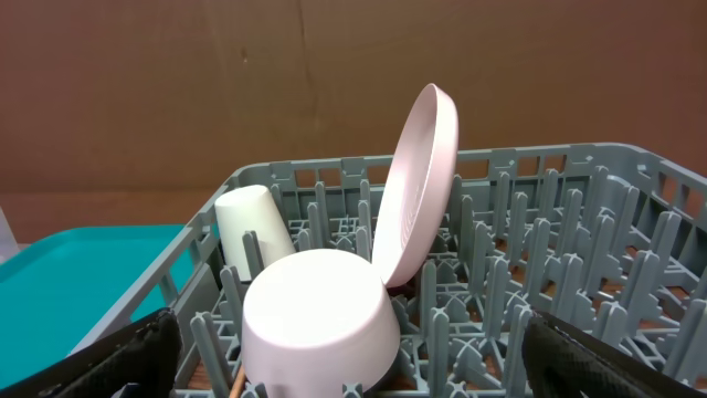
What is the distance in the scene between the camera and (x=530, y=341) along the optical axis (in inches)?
3.59

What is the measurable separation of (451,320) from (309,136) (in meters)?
0.393

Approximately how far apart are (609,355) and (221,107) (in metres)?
0.628

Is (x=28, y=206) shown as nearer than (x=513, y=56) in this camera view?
No

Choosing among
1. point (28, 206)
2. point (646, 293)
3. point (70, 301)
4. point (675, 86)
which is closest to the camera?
point (646, 293)

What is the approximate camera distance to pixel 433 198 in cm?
23.2

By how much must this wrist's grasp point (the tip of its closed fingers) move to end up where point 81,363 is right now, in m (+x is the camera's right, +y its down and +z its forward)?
(-0.048, -0.005, -0.031)

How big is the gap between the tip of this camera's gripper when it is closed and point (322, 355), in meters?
0.125

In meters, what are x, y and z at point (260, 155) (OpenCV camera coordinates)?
(-0.161, -0.074, 0.636)

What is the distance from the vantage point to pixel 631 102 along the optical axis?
0.507 metres

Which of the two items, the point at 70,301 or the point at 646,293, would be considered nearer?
the point at 646,293

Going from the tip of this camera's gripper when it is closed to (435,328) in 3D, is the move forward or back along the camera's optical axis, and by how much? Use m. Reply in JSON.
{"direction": "forward", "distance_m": 0.123}

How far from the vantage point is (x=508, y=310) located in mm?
299

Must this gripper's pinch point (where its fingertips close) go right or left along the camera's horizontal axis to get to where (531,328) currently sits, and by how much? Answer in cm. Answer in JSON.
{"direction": "right", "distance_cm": 4.6}

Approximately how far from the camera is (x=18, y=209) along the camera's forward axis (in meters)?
0.679

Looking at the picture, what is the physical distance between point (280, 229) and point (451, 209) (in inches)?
7.97

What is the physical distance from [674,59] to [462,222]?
39.8 cm

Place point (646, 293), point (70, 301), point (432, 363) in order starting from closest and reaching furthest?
point (432, 363)
point (646, 293)
point (70, 301)

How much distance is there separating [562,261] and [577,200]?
0.110 meters

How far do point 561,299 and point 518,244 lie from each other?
0.337ft

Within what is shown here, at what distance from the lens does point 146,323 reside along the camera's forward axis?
0.266 ft

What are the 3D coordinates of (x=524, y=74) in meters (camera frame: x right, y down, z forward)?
(0.249, -0.176, 0.512)

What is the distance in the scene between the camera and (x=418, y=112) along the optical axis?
35.4cm

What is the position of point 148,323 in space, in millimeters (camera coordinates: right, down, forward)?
(-47, 29, 82)

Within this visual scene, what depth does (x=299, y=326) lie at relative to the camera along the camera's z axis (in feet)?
0.711

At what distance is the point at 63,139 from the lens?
0.696m

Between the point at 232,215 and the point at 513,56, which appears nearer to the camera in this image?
the point at 232,215
